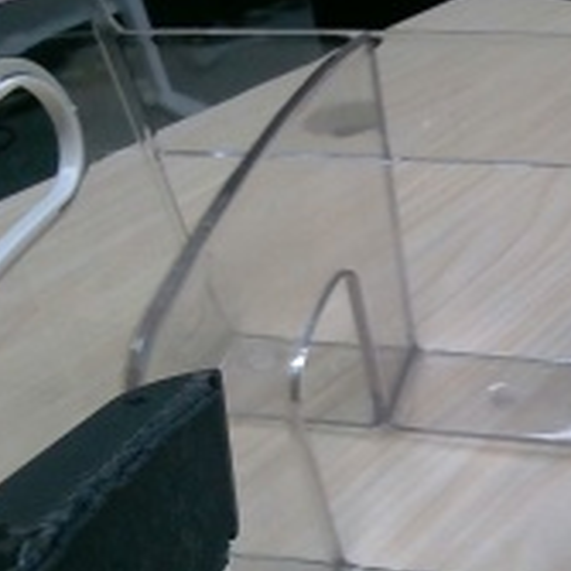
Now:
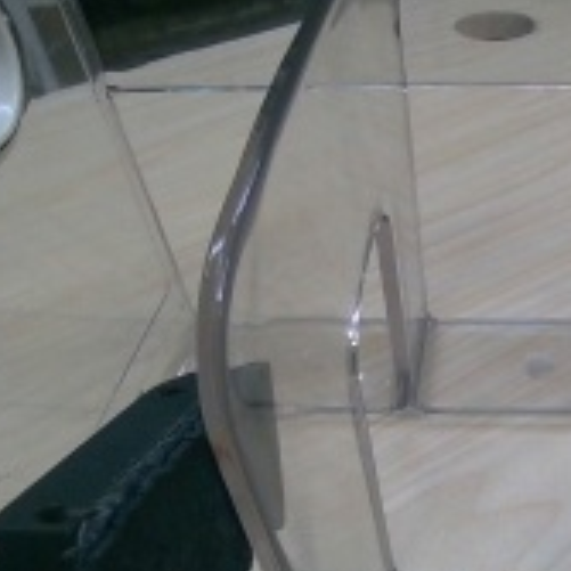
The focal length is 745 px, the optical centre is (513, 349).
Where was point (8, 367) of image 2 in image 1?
out of view
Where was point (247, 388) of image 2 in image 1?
on the gripper
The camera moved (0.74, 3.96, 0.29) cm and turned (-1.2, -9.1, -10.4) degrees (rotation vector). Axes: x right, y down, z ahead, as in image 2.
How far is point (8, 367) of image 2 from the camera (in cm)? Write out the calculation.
In image 1: out of view, so can't triangulate
Depth by eye ≈ 24.4 cm
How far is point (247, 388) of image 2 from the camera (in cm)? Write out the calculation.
In image 1: it moves with the camera, so can't triangulate
Depth by eye ≈ 7.4 cm
